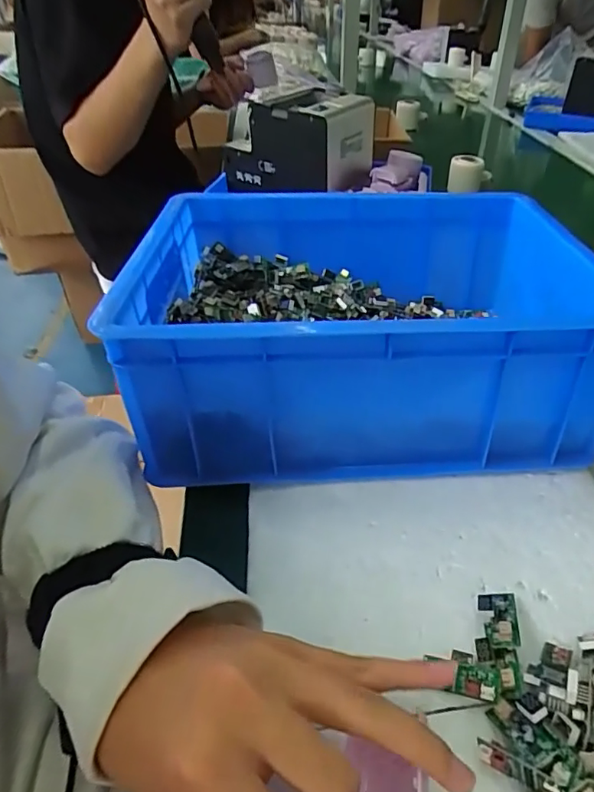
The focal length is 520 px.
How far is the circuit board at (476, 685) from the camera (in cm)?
25.7
